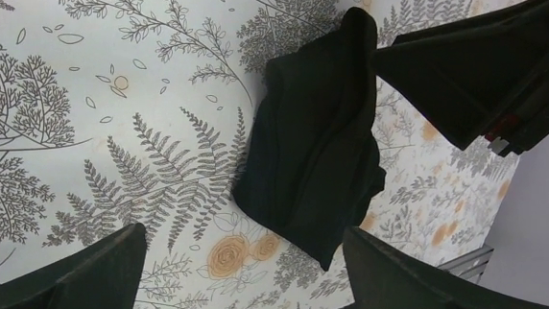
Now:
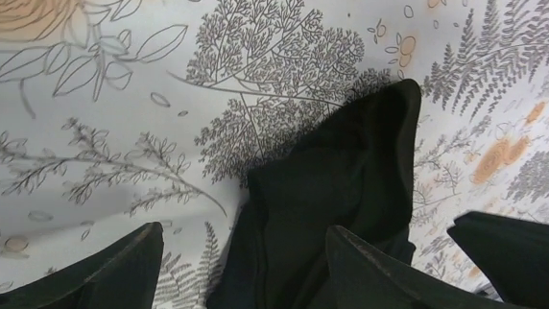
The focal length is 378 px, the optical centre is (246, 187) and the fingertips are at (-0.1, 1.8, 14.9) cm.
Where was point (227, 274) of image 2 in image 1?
[249, 164]
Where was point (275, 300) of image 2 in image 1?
[283, 198]
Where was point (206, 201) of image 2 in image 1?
[240, 87]
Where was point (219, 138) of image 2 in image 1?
[251, 36]
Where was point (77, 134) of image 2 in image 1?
[170, 6]
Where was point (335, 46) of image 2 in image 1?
out of view
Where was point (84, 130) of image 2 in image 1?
[175, 4]
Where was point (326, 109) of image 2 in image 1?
[317, 34]
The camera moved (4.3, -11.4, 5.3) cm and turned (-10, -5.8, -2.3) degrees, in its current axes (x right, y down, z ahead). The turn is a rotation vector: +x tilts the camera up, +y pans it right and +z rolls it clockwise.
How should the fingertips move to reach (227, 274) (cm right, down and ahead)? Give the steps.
In image 1: (249, 164)
Lens distortion: small
Without the rotation = (249, 164) rotated by (10, 5.8, 2.3) degrees = (290, 97)
Parallax in y = 97 - 274 = -177 px
Pixels from centre = 97 - 187 = -90 px
Depth = (focal length * move down - pixels from centre * move ahead) / parallax = (378 * (-11.4) - (-90) * 5.3) / (-177) = (-4309.2 - (-477)) / (-177) = -3832.2 / (-177) = 21.7 cm
Right of the camera = (x - centre x) * depth / focal length = (227 - 246) * 21.7 / 378 = -1.1 cm
Down from the camera = (y - centre y) * depth / focal length = (274 - 187) * 21.7 / 378 = 5.0 cm
Offset = (right, down, depth) - fingertips = (-1.1, 5.0, 21.7) - (-0.1, 1.8, 14.9) = (-1.0, 3.2, 6.8) cm
If I closed now, would that point be between the fingertips? no
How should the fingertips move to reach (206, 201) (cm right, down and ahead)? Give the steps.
In image 1: (240, 87)
Lens distortion: small
Without the rotation = (240, 87) rotated by (10, 5.8, 2.3) degrees = (285, 12)
Parallax in y = 12 - 201 = -189 px
Pixels from centre = 12 - 187 = -175 px
Depth = (focal length * move down - pixels from centre * move ahead) / parallax = (378 * (-11.4) - (-175) * 5.3) / (-189) = (-4309.2 - (-927.5)) / (-189) = -3381.7 / (-189) = 17.9 cm
Right of the camera = (x - centre x) * depth / focal length = (206 - 246) * 17.9 / 378 = -1.9 cm
Down from the camera = (y - centre y) * depth / focal length = (201 - 187) * 17.9 / 378 = 0.7 cm
Offset = (right, down, depth) - fingertips = (-1.9, 0.7, 17.9) - (-0.1, 1.8, 14.9) = (-1.8, -1.1, 3.0) cm
If I closed now, would that point be between the fingertips? no
